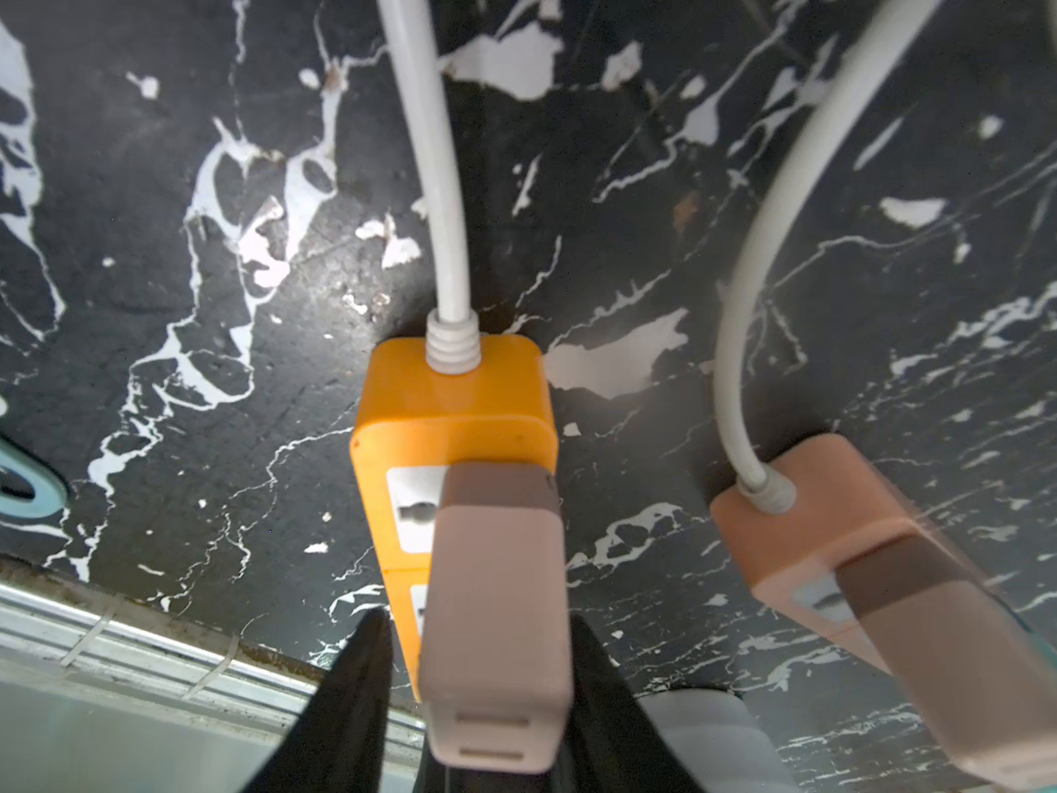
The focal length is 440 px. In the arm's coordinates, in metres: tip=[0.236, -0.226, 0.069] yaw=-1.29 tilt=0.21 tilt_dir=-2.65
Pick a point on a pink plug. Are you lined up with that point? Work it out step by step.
Pink plug: pixel (497, 618)
Where the gripper would land: (478, 640)
Gap right in the image ≈ 0.003 m
Gap up in the image ≈ 0.022 m
Image right, in the arm's axes = (cos(yaw), sin(yaw)) = (cos(-1.29), sin(-1.29)) = (0.277, -0.961)
Image up, in the arm's axes = (-sin(yaw), cos(yaw)) = (0.961, 0.277)
Move = gap right × image right + gap up × image up = 0.003 × (0.277, -0.961) + 0.022 × (0.961, 0.277) = (0.022, 0.003) m
Goal = tip + move = (0.236, -0.226) + (0.022, 0.003) = (0.258, -0.223) m
Length of the move = √(0.022² + 0.003²) = 0.022 m
Lined up (within 0.02 m)? 0.022 ≥ 0.02, so no
